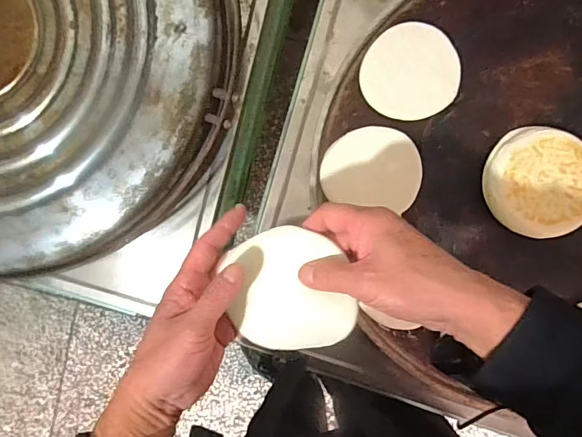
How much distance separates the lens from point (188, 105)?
0.49 metres

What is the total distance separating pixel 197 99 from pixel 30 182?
230 mm

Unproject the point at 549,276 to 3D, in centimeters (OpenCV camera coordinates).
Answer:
(30.8, 7.0, 53.1)

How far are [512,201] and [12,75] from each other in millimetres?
608

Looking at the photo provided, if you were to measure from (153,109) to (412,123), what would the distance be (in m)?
0.31

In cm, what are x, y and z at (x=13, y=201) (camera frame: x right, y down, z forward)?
(-34.3, -2.1, 50.9)

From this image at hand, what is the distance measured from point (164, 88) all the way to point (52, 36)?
0.16m

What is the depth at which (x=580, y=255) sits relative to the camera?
53.5 centimetres

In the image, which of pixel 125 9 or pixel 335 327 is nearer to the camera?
pixel 335 327

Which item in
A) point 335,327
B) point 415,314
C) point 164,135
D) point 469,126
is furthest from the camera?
point 469,126

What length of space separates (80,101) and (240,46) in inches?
8.71

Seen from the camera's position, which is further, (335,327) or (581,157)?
(581,157)

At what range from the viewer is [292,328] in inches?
14.52

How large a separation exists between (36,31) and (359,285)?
1.602 ft

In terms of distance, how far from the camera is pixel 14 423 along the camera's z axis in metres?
1.40

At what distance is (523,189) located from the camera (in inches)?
19.51

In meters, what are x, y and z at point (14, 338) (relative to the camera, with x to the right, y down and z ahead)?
(-0.930, 0.405, 1.383)

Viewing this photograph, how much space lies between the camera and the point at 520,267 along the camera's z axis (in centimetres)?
53.3

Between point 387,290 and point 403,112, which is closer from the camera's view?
point 387,290

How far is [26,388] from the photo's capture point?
1397 millimetres

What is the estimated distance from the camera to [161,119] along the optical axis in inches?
19.27

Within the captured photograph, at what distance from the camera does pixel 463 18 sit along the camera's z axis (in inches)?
20.83

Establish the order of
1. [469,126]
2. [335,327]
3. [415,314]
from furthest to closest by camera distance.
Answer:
[469,126] → [335,327] → [415,314]
